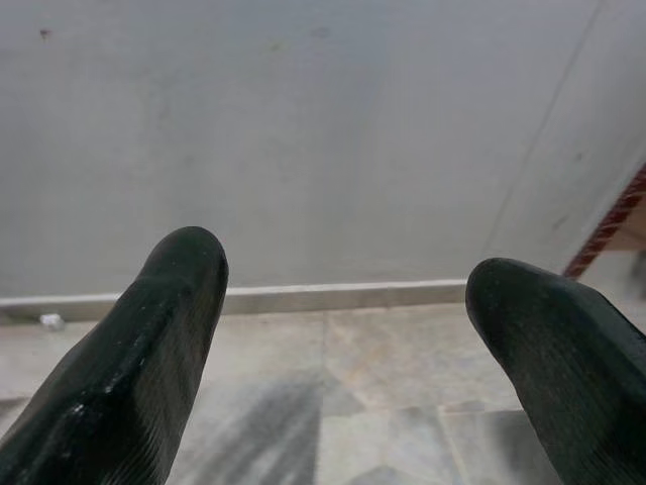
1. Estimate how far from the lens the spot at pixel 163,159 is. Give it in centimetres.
around 76.0 centimetres
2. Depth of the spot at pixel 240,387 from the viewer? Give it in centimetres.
around 86.6 centimetres
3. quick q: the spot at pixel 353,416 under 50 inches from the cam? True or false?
true
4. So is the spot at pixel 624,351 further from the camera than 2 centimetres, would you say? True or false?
true
